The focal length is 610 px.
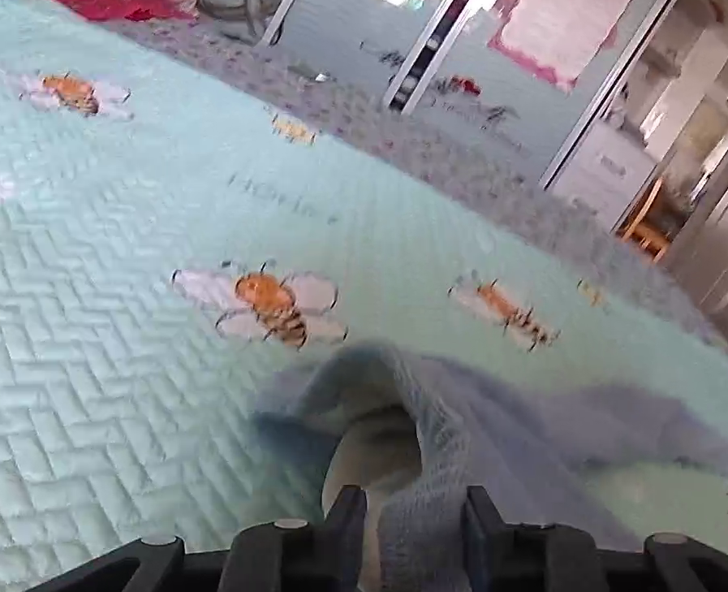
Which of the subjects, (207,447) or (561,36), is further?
(561,36)

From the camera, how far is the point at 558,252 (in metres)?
1.157

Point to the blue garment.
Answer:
[421,499]

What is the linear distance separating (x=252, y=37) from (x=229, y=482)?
244.1cm

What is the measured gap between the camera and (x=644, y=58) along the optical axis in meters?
2.569

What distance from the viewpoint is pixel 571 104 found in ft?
7.922

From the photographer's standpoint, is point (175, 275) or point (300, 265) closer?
point (175, 275)

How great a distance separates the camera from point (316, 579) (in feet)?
0.292

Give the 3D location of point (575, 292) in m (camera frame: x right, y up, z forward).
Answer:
(0.342, 0.009, 0.944)

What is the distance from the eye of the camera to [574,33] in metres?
2.283

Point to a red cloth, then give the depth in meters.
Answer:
(122, 4), 1.133 meters

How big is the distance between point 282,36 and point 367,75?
15.61 inches

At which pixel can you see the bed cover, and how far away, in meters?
[15, 330], 0.286 meters

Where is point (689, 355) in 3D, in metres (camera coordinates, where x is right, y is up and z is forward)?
(0.608, -0.102, 1.013)

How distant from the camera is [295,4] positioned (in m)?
2.320

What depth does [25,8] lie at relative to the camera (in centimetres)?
76.0

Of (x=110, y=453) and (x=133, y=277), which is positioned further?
(x=133, y=277)

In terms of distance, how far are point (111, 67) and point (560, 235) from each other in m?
0.989

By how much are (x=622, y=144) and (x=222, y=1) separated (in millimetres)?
1839

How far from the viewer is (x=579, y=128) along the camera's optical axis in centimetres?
245.5
